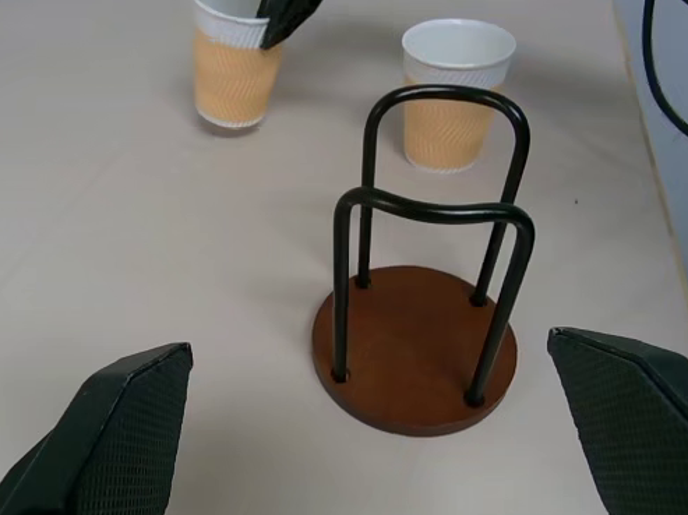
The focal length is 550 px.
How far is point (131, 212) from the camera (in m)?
0.358
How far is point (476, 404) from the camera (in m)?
0.245
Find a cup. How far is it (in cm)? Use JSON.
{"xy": [235, 71], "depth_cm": 37.5}
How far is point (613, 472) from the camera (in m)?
0.083
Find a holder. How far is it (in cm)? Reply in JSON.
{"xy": [426, 367], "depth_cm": 26.3}
